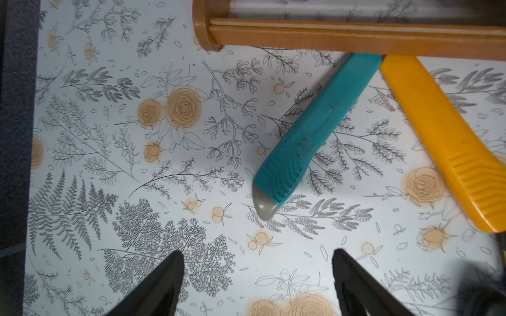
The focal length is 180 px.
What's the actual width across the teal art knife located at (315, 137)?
2.8 centimetres.
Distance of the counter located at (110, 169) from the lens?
20.0 centimetres.
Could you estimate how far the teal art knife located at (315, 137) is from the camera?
14.4 centimetres.
